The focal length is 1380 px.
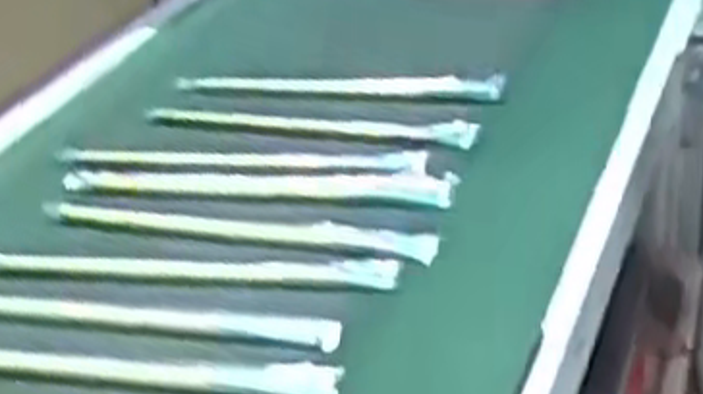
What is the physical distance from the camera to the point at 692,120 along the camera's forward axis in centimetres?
97.8

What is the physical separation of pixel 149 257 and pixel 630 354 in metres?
0.34

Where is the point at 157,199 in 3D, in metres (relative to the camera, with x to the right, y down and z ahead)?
(-0.112, 0.002, 0.790)

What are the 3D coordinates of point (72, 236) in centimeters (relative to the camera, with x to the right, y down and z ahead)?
(-15.5, 2.2, 75.9)

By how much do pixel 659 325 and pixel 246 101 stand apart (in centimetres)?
31.3

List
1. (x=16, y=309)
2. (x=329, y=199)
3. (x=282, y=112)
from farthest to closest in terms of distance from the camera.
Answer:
(x=282, y=112), (x=329, y=199), (x=16, y=309)

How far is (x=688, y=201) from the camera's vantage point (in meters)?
0.98

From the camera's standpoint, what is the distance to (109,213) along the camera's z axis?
77.6cm

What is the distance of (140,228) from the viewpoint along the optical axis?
76.7 centimetres

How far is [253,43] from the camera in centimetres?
124.9

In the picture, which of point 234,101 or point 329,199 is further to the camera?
point 234,101

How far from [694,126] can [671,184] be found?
0.149ft

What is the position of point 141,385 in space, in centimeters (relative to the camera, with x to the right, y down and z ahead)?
(-9.6, 8.6, 62.3)

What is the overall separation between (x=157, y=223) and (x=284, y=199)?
75 millimetres

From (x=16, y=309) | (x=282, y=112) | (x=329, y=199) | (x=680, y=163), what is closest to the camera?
(x=16, y=309)

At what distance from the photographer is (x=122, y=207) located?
30.73 inches

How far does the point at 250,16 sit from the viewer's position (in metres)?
1.20

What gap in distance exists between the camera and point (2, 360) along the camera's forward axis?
62.7 centimetres

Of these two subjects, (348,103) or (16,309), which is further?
(348,103)

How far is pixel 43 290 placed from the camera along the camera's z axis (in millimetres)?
704

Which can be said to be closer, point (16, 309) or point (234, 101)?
point (16, 309)

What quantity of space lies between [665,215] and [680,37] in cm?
15.5

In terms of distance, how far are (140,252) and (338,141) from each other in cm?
15.9
